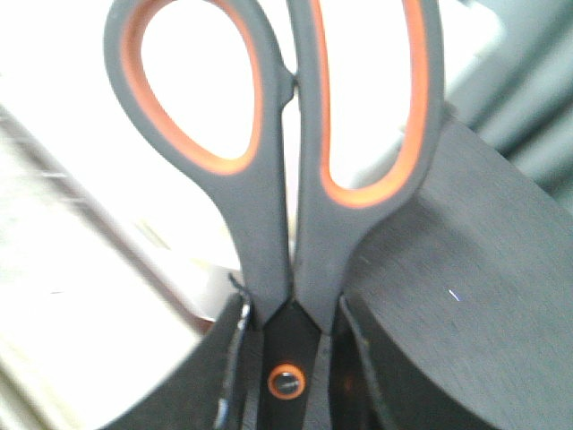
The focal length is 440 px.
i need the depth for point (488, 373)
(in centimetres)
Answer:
roughly 46.5 centimetres
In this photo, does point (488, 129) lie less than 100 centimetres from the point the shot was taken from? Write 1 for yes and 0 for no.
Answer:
1
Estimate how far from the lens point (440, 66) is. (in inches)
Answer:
roughly 3.6 inches
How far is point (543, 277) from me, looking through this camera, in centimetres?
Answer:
roughly 54.2 centimetres
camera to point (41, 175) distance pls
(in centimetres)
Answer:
roughly 42.7 centimetres
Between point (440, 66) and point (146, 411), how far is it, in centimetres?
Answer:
roughly 8.4 centimetres
